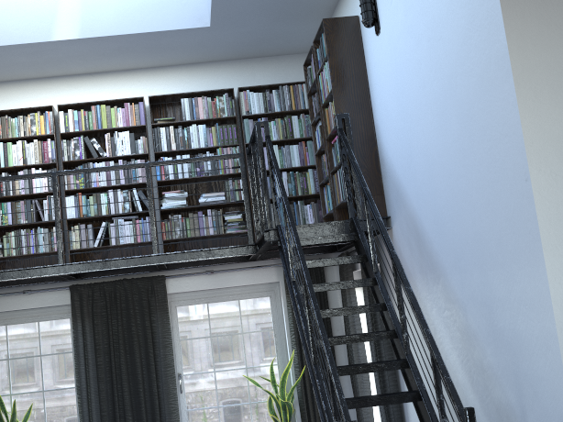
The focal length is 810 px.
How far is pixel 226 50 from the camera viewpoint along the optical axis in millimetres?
8066

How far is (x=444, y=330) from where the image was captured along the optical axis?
5186mm

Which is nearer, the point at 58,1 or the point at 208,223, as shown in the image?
the point at 58,1

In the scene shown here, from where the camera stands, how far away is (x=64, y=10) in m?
7.21

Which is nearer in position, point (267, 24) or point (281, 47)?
point (267, 24)

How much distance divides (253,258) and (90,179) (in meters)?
1.76

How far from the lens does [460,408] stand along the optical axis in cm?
410

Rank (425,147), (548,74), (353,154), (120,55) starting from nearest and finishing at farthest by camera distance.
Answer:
(548,74), (425,147), (353,154), (120,55)

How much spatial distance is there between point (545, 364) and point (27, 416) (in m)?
5.51

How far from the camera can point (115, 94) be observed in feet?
27.0

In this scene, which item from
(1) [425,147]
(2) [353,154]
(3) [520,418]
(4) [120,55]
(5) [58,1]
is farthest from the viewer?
(4) [120,55]

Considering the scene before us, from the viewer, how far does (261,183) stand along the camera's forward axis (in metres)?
6.24

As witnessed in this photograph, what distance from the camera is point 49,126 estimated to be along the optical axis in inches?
308

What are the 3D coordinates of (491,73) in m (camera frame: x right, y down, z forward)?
(1.01, -0.66, 3.97)

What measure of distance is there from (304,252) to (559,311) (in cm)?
463

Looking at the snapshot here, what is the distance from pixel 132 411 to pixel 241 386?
1.10 meters

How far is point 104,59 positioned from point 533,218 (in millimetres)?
5244

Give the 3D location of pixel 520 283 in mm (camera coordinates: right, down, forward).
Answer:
(1120, 341, 3932)

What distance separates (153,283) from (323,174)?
78.1 inches

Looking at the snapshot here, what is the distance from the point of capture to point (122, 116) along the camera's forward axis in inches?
312

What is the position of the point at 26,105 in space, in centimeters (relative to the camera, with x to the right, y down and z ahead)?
(-260, -108, 810)

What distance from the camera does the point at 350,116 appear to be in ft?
20.8
